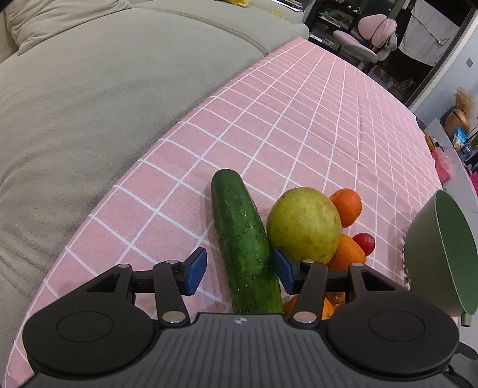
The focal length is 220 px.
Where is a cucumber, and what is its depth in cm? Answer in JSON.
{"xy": [245, 247], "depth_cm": 15.7}
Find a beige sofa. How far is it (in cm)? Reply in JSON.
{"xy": [89, 89], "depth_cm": 23.4}
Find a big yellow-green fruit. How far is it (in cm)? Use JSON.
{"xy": [303, 224], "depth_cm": 15.6}
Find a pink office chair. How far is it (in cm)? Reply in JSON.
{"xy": [367, 35], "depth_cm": 146.3}
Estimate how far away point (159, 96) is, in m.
0.273
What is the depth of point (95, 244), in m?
0.155
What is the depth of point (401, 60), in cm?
219.9
